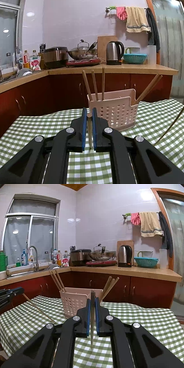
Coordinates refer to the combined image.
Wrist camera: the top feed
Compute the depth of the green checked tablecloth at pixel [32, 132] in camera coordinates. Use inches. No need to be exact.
That's 14 inches.
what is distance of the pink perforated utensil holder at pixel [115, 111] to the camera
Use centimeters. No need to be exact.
That's 32 centimeters.
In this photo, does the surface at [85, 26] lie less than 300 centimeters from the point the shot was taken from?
yes
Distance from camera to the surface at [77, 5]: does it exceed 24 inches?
yes
